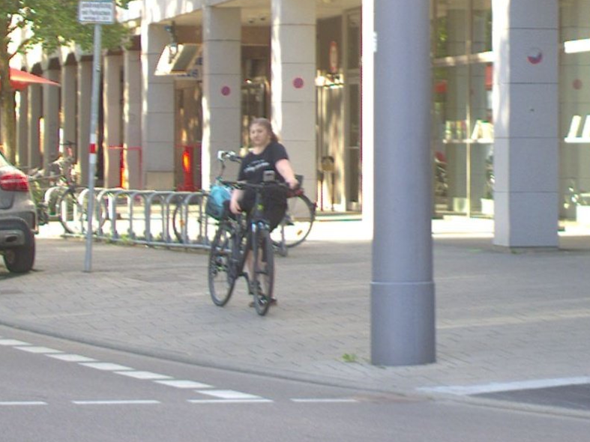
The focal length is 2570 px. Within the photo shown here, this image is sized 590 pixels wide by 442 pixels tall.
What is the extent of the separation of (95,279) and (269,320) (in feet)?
12.7

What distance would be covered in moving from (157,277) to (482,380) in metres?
7.63

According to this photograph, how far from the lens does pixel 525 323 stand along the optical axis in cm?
1744

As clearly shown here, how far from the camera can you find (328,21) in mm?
40076

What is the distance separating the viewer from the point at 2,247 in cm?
2591

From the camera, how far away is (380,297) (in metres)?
19.2

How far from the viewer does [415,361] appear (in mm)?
15621

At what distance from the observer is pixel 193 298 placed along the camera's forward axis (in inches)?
773

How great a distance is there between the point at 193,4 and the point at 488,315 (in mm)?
33682

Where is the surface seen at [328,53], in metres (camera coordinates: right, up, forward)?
(0.53, 2.60, 40.10)

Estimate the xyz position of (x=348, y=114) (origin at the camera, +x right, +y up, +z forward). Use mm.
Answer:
(1048, 2029, 49510)

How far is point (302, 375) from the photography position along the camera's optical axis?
1438 centimetres

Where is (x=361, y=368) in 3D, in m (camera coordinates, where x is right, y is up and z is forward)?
(0.39, -0.85, 14.89)

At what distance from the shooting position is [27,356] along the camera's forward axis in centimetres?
1503

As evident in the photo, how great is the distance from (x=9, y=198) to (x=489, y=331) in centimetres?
1013

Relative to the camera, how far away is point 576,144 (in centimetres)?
3514
